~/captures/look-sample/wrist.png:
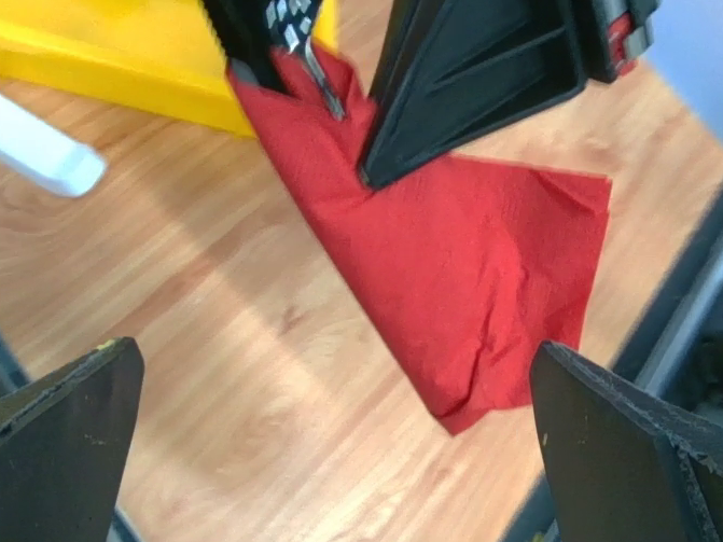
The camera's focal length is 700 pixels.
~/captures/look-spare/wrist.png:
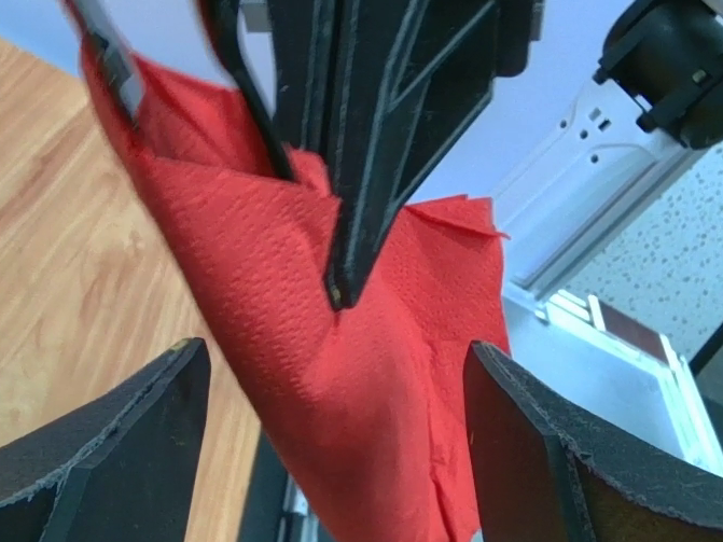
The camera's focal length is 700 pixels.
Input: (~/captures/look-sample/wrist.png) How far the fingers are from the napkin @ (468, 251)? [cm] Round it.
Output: 14 centimeters.
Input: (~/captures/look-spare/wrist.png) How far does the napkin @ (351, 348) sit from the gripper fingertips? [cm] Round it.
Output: 1 centimeter.
